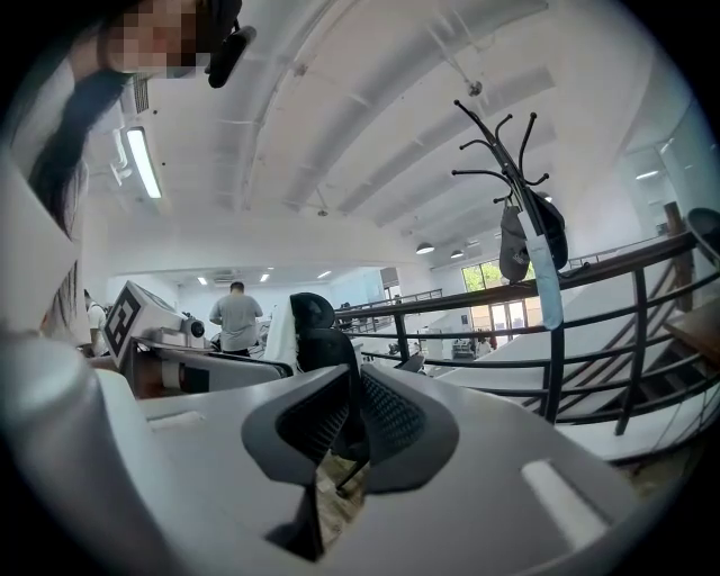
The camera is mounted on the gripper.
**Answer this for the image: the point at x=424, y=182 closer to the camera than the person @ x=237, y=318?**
no

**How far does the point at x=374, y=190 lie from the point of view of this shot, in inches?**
Depth: 139.3 in.

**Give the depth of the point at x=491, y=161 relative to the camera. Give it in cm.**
Estimated at 257.5 cm.

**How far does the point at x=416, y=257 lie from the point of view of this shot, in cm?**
594.2 cm, roughly.

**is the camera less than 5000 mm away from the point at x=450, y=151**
yes

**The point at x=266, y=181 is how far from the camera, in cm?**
Maybe 258.0 cm.

